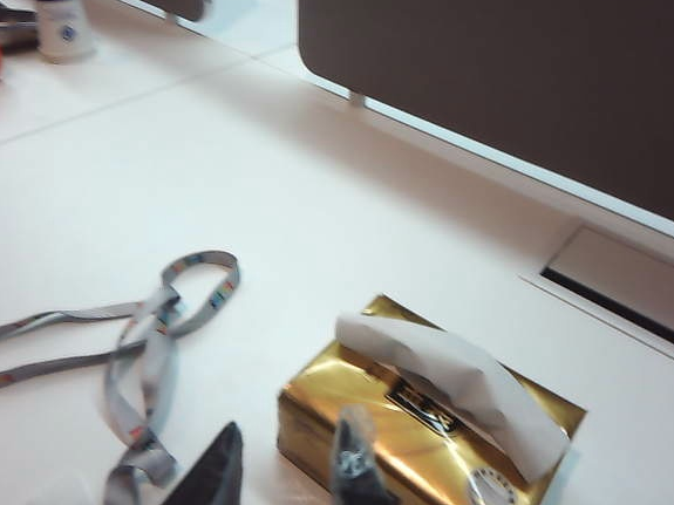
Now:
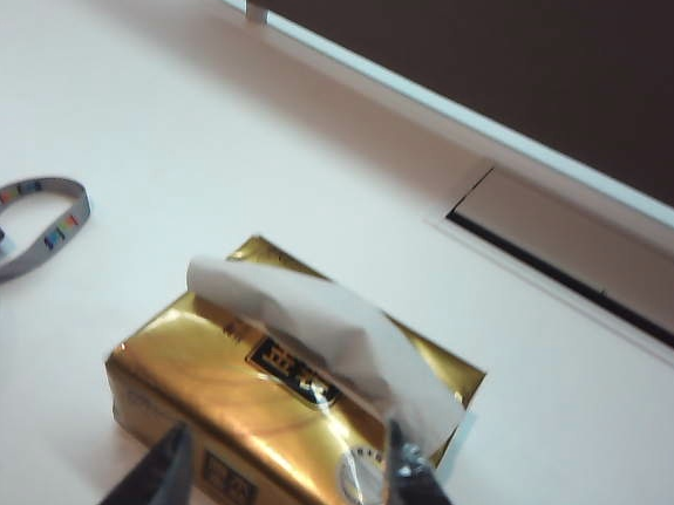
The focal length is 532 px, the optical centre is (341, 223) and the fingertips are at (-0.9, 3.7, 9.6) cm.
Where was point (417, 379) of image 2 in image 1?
[527, 414]
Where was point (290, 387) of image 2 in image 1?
[421, 418]
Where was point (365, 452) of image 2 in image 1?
[487, 472]
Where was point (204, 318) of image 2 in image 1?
[349, 362]
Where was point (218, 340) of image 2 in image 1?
[361, 380]
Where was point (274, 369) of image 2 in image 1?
[408, 404]
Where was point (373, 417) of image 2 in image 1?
[491, 444]
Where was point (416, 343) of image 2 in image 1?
[524, 384]
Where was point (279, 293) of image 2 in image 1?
[409, 341]
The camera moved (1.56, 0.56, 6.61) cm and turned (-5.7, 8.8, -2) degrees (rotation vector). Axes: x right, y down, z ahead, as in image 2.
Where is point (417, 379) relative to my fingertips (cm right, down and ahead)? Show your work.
Same point in image 1: (527, 414)
Lens distortion: small, but the parallax is too slight for a reliable depth
Estimated depth ≈ 20.7 cm
Right of the camera = (x - centre x) × depth / focal length = (417 - 341) × 20.7 / 532 = 3.0 cm
Down from the camera = (y - centre y) × depth / focal length = (379 - 223) × 20.7 / 532 = 6.1 cm
From the fingertips = (right, down, depth) - fingertips = (3.0, 6.1, 20.7) - (-0.9, 3.7, 9.6) = (3.9, 2.4, 11.1) cm
Is that point where the fingertips would close? no
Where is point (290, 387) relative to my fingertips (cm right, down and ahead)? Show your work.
Same point in image 1: (421, 418)
Lens distortion: small
Corrected for the turn = (421, 418) rotated by (5.7, -8.8, 2) degrees = (332, 359)
Shift in x = 332 - 290 = 42 px
Pixels from centre = 332 - 341 = -9 px
Depth = (focal length × move right - pixels from centre × move ahead) / shift = (532 × 1.56 - (-9) × 6.61) / 42 = (829.92 - (-59.49)) / 42 = 889.41 / 42 = 21.2 cm
Right of the camera = (x - centre x) × depth / focal length = (290 - 341) × 21.2 / 532 = -2.0 cm
Down from the camera = (y - centre y) × depth / focal length = (387 - 223) × 21.2 / 532 = 6.5 cm
From the fingertips = (right, down, depth) - fingertips = (-2.0, 6.5, 21.2) - (-0.9, 3.7, 9.6) = (-1.1, 2.8, 11.6) cm
Is that point where the fingertips would close? no
